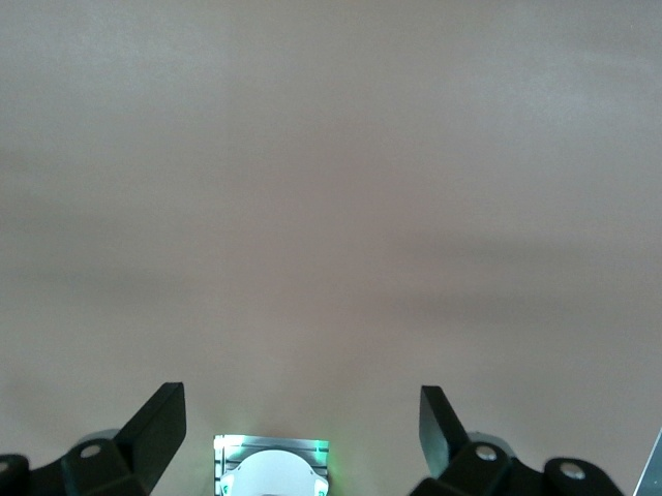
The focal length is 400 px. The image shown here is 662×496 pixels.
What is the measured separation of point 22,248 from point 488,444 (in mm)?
674

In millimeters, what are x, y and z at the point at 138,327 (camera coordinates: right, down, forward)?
(-299, 119, 609)

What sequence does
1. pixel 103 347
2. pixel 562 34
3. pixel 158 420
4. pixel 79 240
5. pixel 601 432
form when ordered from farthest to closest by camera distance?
pixel 601 432 → pixel 103 347 → pixel 79 240 → pixel 562 34 → pixel 158 420

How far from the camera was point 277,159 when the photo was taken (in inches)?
21.42

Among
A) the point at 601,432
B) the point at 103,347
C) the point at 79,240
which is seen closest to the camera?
the point at 79,240

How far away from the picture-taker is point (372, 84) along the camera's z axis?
0.52 m

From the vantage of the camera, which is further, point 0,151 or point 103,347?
point 103,347

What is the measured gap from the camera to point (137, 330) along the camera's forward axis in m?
0.61

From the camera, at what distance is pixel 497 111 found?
53.3 centimetres

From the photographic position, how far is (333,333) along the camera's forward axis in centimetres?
62.0

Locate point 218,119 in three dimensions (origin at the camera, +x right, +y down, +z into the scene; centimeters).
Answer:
(-15.2, -17.2, 52.8)

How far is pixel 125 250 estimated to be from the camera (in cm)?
57.4

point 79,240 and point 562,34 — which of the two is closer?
point 562,34

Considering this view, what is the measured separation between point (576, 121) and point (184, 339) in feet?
2.12

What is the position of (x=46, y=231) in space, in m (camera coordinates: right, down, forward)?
(-0.409, -0.025, 0.563)

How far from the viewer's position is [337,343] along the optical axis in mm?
626

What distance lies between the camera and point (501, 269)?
1.961 feet

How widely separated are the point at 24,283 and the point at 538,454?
2.882 feet

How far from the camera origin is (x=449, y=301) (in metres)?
0.61

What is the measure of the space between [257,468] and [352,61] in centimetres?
63.5

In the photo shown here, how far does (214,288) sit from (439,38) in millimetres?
460

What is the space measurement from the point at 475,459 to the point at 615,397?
2.430ft

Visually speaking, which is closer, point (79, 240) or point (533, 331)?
point (79, 240)
